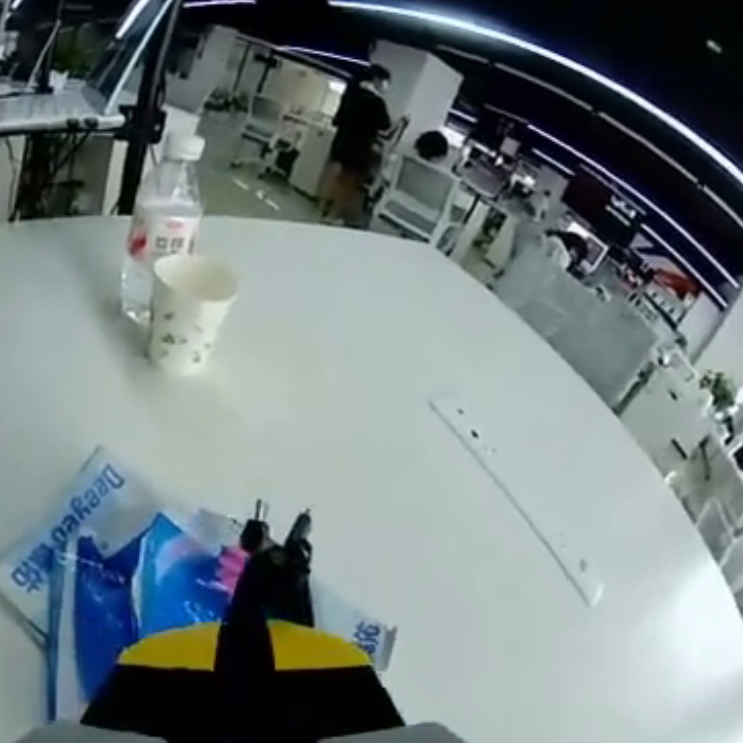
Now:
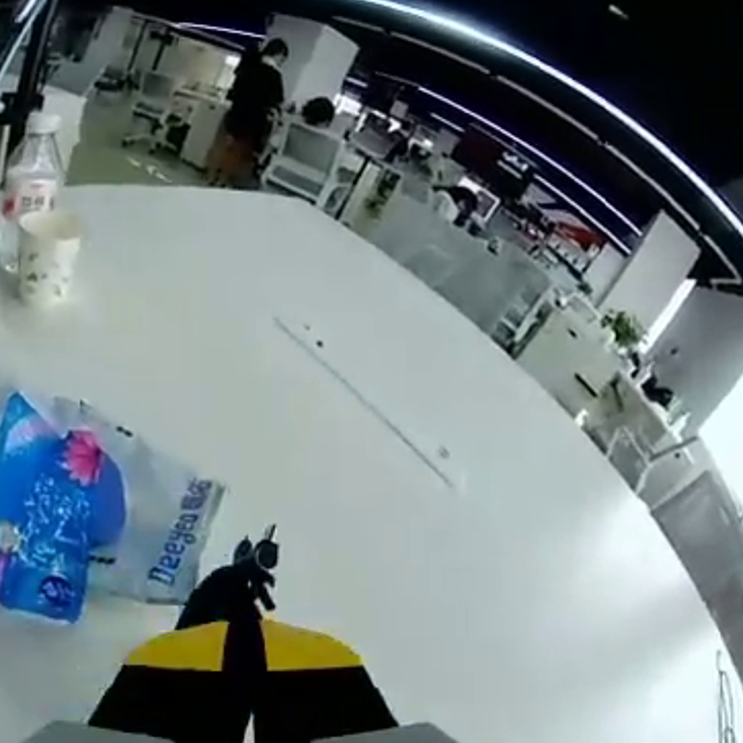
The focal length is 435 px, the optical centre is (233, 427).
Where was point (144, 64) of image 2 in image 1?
[249, 86]
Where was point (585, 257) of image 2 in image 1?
[681, 307]
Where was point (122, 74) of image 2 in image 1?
[228, 95]
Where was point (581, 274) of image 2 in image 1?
[677, 324]
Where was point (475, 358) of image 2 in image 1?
[604, 441]
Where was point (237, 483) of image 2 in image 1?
[402, 622]
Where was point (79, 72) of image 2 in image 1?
[186, 90]
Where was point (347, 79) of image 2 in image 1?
[452, 110]
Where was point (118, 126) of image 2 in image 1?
[227, 147]
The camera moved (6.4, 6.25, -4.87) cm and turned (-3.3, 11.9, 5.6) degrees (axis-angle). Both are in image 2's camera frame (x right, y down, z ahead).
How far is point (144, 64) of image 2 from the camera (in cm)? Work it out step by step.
In image 1: (249, 86)
Lens distortion: too large to triangulate
Estimated depth ≈ 366.0 cm
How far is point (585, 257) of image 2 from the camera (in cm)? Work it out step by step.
In image 1: (681, 307)
Lens distortion: too large to triangulate
Estimated depth ≈ 392.9 cm
